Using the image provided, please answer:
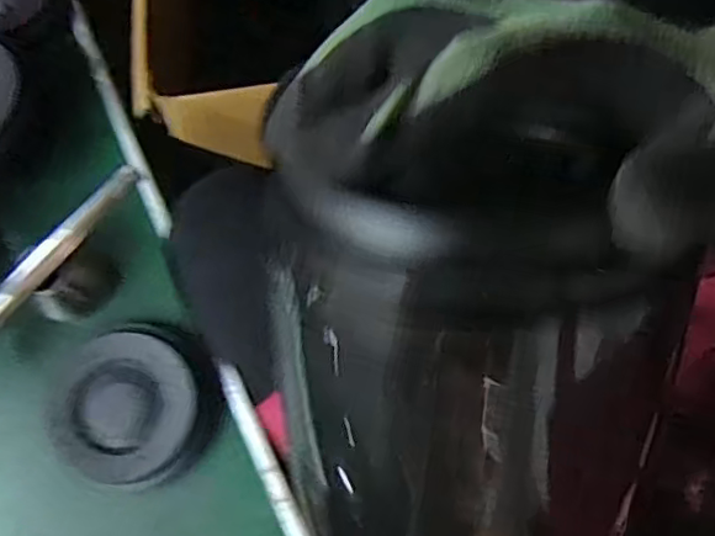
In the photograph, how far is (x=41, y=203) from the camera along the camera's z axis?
1.998 feet

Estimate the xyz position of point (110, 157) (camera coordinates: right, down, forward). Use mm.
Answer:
(-215, -97, 622)

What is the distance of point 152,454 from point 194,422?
38 millimetres

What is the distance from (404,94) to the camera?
18.0 centimetres

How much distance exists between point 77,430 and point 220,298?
5.69 inches

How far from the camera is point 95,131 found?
62.5 centimetres

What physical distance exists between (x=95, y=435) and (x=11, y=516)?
0.288 ft

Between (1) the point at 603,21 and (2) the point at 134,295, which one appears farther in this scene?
(2) the point at 134,295

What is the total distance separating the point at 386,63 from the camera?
0.219m

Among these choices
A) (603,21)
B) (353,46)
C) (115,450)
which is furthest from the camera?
(115,450)

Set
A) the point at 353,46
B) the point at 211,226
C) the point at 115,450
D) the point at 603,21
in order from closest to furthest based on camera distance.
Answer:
the point at 603,21 < the point at 353,46 < the point at 115,450 < the point at 211,226

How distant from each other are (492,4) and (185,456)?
1.434 ft

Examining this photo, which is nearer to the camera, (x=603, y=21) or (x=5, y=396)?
(x=603, y=21)

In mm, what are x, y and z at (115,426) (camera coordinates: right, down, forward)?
(-181, 118, 542)

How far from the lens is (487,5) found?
0.714 ft

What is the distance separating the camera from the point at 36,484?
0.547m

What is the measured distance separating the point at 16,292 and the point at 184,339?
0.413ft

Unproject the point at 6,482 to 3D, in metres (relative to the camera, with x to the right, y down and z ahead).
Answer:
(-0.265, 0.162, 0.549)

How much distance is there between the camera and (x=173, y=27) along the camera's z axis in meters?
0.789

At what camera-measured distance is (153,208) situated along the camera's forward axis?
0.593m

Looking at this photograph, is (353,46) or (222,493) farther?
(222,493)

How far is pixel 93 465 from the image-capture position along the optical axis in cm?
53.2

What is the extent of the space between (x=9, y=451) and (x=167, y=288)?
0.556ft
